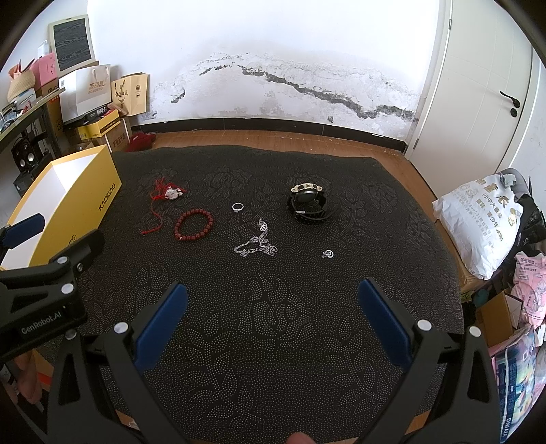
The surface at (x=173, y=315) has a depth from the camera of 3.4 in.
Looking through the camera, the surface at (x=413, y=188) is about 49.1 in away.
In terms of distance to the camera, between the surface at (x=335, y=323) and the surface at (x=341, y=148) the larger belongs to the surface at (x=341, y=148).
